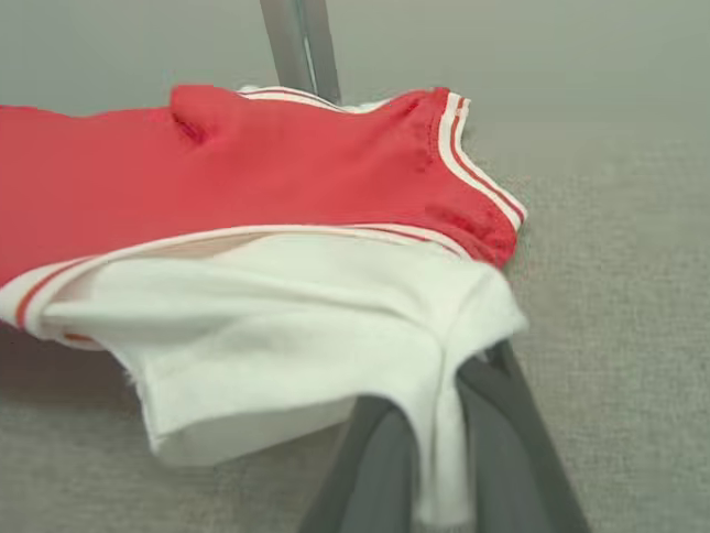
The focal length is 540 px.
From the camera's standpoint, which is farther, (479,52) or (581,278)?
(479,52)

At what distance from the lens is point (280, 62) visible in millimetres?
617

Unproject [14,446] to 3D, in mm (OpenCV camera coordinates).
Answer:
(-111, 59, 191)

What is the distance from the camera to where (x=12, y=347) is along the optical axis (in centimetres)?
22.9

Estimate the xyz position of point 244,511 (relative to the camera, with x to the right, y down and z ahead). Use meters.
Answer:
(-0.032, 0.071, 0.164)

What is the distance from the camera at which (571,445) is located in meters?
0.16

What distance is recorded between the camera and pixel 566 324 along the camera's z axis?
0.20 metres

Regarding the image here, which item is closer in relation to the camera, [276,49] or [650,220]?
[650,220]

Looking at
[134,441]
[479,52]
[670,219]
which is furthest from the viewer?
[479,52]

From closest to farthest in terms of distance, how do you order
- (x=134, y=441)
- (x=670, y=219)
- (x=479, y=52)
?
1. (x=134, y=441)
2. (x=670, y=219)
3. (x=479, y=52)

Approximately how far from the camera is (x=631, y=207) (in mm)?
247

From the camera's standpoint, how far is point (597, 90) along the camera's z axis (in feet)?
1.84

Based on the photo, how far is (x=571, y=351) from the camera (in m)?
0.19

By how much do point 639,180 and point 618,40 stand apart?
0.34m

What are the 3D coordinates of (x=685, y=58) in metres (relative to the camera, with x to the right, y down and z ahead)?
(0.344, -0.217, 0.518)

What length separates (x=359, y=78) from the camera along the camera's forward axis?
0.62 metres

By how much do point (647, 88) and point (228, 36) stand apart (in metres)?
0.46

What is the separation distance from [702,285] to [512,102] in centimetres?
43.9

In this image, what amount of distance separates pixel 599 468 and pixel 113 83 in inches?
27.00

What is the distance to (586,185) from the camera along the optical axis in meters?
0.26

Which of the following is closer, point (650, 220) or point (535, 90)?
point (650, 220)

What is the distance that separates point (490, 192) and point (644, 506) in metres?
0.15

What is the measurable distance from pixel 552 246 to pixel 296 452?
5.39 inches
